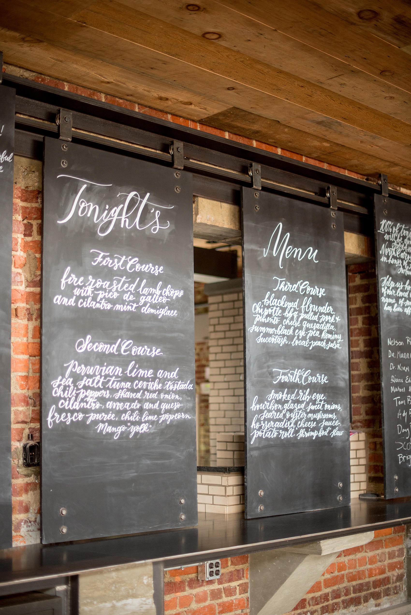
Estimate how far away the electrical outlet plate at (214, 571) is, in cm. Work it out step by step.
Opposite edges: (212, 560), (212, 579)
Real size ≈ 10.5 cm
Size in pixels = 579 - 560 = 19 px
Focal length ≈ 610 px
Distance from the camera = focal length * real size / size in pixels = 610 * 10.5 / 19 = 337.1 cm
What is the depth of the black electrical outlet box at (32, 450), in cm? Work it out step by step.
Opposite edges: (31, 433), (31, 466)
Real size ≈ 14.8 cm
Size in pixels = 466 - 433 = 33 px
Distance from the camera = focal length * real size / size in pixels = 610 * 14.8 / 33 = 273.6 cm
